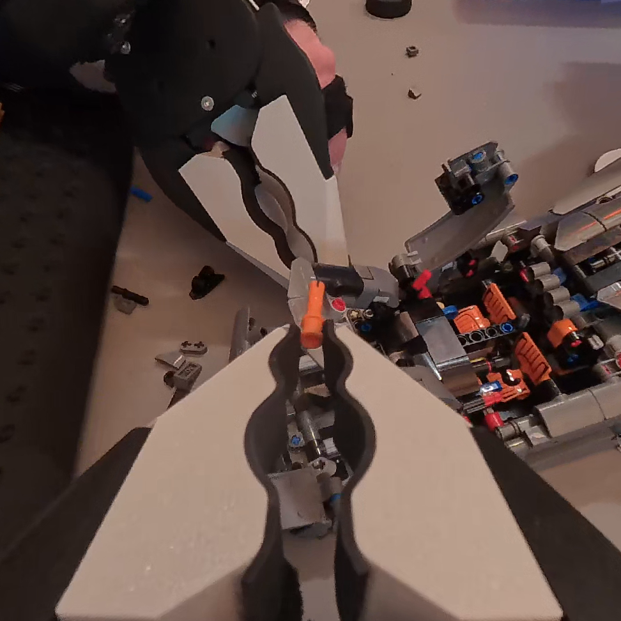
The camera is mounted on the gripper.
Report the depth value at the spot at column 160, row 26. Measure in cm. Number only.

24.2

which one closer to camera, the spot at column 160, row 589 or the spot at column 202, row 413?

spot at column 160, row 589

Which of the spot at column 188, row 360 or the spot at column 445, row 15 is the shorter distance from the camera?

spot at column 188, row 360

